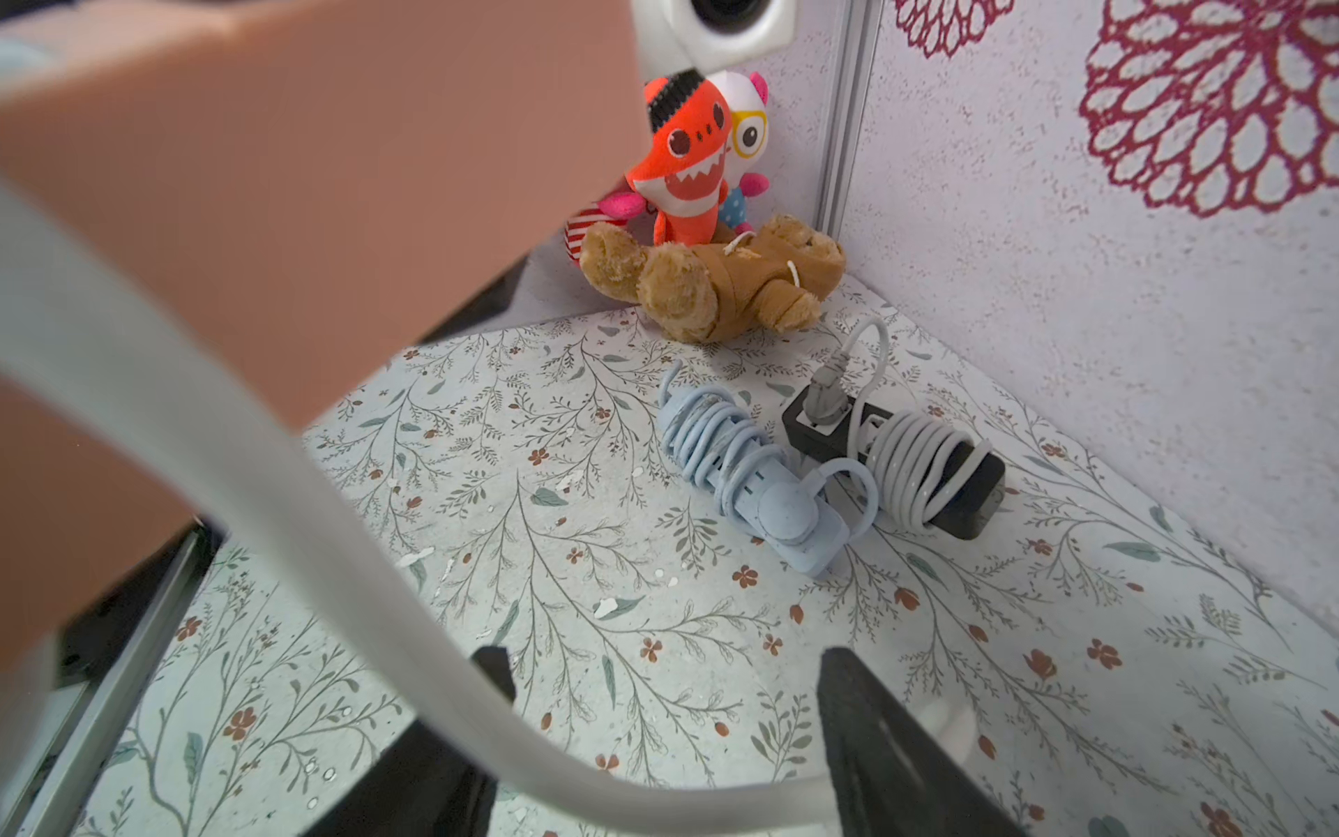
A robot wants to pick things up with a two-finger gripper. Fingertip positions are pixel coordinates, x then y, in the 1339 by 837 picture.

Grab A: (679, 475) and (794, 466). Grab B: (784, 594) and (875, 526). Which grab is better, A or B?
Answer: A

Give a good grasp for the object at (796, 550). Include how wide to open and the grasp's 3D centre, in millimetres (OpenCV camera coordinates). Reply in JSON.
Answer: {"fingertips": [[701, 503], [799, 467]], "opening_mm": 82, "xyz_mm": [65, 52, 347]}

